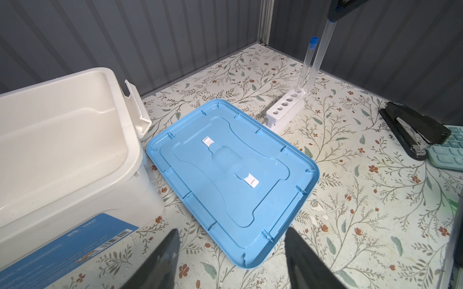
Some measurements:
- Which answer, right or left, is the true side of the gripper where the blue label at (41, 268) sits in the camera view?
- left
- If the picture were mirrored top-to-bottom, would the blue lid at (243, 180) then sit nearer the bottom edge than the blue label at (41, 268)?
- yes
- Does `assert z(the blue lid at (243, 180)) <= z(the blue label at (41, 268))` pass, with z the distance along the camera's optical axis?
- no
- If the blue label at (41, 268) got shoved away from the blue lid at (243, 180), would it move to the right from the camera's view?
- no
- Which statement about distance from the camera is false: the blue lid at (243, 180) is nearer or the blue label at (41, 268) is nearer?
- the blue lid is nearer
